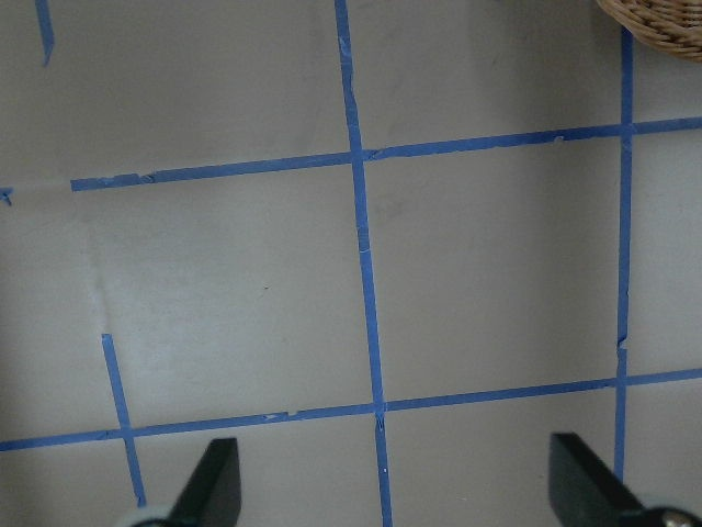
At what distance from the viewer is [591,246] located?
46.5 centimetres

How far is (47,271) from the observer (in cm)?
45.7

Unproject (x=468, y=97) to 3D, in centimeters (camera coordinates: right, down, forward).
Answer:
(9.8, -14.1, 43.3)

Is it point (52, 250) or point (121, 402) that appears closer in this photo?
point (52, 250)

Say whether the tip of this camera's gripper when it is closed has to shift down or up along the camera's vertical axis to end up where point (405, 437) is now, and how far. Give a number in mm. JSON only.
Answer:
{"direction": "down", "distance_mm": 113}

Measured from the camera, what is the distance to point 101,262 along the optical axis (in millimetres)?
456

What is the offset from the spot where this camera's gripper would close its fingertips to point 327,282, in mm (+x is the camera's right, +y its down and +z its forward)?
(-35, -40, 305)

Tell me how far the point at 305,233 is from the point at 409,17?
200 millimetres

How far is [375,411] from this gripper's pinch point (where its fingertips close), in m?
0.345

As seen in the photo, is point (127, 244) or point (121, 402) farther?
point (121, 402)

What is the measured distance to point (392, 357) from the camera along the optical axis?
483mm

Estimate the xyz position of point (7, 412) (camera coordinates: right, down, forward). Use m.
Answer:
(-0.331, 0.142, 0.485)

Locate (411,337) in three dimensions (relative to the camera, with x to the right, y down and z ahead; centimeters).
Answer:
(5.5, 6.9, 47.9)

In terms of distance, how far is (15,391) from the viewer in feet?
1.577

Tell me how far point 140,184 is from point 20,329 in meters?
0.180

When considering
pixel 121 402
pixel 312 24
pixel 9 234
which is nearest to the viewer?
pixel 312 24

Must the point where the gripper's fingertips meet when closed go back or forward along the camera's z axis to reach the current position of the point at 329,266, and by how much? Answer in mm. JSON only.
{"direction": "forward", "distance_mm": 302}

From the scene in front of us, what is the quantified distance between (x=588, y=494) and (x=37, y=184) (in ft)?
1.557

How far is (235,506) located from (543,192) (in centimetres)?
39.4

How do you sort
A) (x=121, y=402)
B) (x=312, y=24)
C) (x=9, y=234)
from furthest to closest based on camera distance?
(x=121, y=402)
(x=9, y=234)
(x=312, y=24)

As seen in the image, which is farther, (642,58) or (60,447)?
(60,447)

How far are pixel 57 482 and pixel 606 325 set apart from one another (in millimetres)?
555

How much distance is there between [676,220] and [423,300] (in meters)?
0.240

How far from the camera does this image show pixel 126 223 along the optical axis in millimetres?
449

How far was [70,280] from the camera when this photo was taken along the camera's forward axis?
1.505ft

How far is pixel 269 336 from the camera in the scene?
1.559ft

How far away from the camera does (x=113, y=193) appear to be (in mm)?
443
